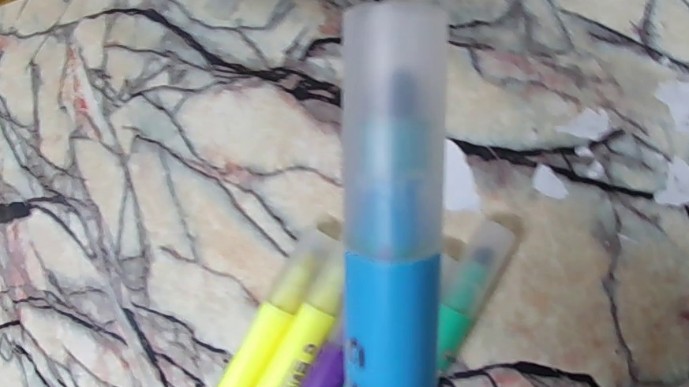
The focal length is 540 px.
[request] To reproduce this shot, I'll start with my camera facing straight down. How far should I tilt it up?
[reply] 25°
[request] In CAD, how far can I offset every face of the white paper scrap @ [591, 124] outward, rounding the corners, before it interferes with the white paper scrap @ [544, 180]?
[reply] 1.6 centimetres
